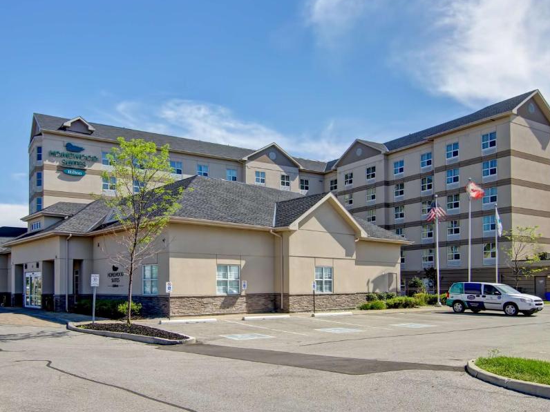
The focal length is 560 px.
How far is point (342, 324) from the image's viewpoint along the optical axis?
24835 mm

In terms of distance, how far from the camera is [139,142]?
22.6 m

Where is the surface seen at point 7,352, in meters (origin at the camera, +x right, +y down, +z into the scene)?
(-7.34, 4.01, 15.10)

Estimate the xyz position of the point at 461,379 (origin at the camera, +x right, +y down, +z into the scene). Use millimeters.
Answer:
(3583, 3331, 10885)

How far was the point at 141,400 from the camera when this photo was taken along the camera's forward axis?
8810 mm

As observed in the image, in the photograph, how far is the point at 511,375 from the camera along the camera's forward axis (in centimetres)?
1045

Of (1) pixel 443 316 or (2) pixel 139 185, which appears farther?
(1) pixel 443 316

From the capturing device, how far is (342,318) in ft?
89.8

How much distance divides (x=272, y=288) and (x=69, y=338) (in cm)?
1294

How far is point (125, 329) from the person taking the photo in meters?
20.4

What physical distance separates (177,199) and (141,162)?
170 inches

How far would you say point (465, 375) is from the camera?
36.9ft

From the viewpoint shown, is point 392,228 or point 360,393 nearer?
point 360,393

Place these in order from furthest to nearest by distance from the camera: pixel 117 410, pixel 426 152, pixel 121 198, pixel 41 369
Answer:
1. pixel 426 152
2. pixel 121 198
3. pixel 41 369
4. pixel 117 410

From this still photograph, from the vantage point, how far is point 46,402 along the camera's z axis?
28.2 feet

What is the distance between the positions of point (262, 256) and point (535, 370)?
19778mm

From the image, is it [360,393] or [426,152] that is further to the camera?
[426,152]

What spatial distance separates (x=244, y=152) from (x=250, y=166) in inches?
131

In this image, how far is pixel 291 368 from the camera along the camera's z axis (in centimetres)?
1226

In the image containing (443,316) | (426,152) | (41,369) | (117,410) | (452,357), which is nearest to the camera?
(117,410)

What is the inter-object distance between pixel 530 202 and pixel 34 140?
155 feet

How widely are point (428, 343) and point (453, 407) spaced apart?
31.1ft

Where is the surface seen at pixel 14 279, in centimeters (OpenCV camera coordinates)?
(-1817, 510, 3850)
